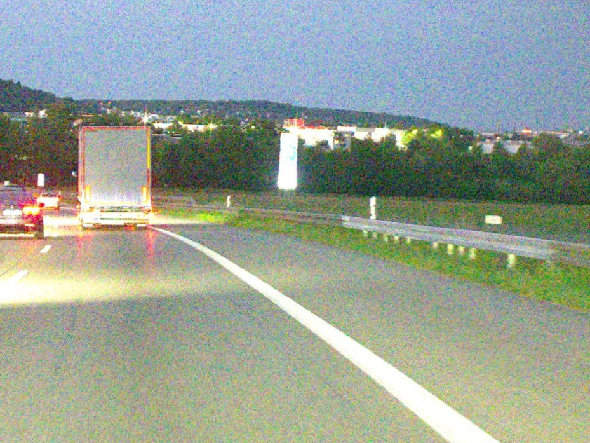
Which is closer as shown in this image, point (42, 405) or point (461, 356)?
point (42, 405)

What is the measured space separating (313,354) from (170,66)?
193 ft

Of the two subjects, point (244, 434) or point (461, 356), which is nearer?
point (244, 434)

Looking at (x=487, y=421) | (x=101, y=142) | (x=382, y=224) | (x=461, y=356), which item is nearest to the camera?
(x=487, y=421)

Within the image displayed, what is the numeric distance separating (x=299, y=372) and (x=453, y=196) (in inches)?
1453

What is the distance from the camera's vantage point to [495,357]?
1951 centimetres

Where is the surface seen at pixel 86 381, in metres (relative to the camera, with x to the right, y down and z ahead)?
(-1.61, 1.23, 16.79)

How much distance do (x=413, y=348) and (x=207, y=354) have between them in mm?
1977

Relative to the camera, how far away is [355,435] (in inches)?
526

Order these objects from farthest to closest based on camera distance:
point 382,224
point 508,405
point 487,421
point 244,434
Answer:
point 382,224
point 508,405
point 487,421
point 244,434

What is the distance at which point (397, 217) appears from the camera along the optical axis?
52.9 meters

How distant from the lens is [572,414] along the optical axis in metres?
14.8

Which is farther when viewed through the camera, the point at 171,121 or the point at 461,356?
the point at 171,121

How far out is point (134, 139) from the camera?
7778cm

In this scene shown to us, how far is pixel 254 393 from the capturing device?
631 inches

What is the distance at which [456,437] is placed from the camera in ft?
43.6

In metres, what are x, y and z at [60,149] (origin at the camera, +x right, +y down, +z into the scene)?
(-8.40, -2.56, 77.57)

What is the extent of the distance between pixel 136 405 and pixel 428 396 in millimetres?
2227

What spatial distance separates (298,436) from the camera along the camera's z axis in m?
13.2

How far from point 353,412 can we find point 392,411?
274 millimetres

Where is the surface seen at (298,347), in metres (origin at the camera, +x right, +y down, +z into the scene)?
(0.04, 1.18, 20.49)

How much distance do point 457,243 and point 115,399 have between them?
30021mm

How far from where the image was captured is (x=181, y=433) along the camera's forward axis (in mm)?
13442
